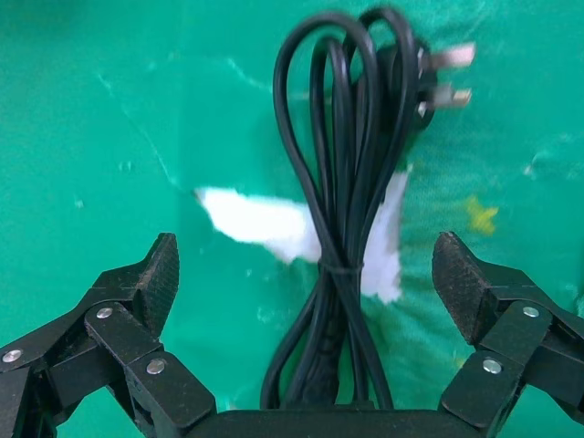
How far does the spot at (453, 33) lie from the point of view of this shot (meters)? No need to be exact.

0.18

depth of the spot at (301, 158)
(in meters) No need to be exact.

0.19

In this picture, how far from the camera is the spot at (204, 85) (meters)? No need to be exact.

0.22

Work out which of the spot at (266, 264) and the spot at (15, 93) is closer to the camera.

spot at (266, 264)

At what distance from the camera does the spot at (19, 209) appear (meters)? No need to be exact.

0.26

